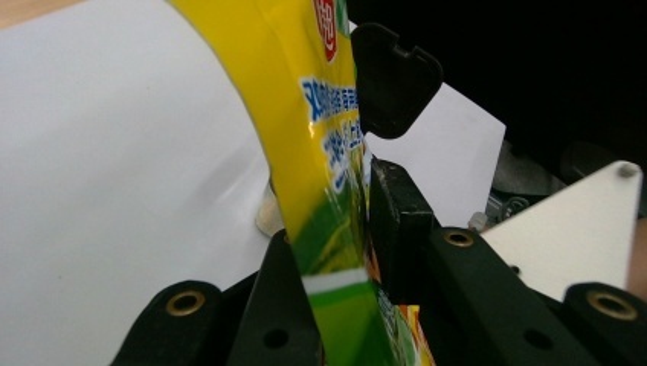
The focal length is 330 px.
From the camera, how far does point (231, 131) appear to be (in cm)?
33.4

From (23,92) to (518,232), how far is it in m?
0.380

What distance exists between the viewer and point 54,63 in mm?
306

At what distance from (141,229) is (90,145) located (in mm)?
89

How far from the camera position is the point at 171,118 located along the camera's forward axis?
1.046ft

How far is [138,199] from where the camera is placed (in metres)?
0.270

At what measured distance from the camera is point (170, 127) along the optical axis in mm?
313

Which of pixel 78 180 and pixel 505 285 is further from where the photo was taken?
pixel 78 180

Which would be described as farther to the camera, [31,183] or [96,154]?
[96,154]

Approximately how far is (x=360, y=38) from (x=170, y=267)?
22.0cm

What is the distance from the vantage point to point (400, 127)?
0.848 ft

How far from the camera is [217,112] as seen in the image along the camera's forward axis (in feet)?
1.118

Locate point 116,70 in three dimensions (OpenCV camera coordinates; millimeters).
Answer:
(-204, -111, 325)

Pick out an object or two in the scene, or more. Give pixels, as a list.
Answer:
- thin pouch [305, 115]

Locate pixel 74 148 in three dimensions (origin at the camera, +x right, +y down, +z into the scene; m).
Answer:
(-0.207, -0.029, 0.273)

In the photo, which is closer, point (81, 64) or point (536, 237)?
point (536, 237)

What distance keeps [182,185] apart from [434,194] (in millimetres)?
270

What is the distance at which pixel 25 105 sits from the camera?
10.93 inches
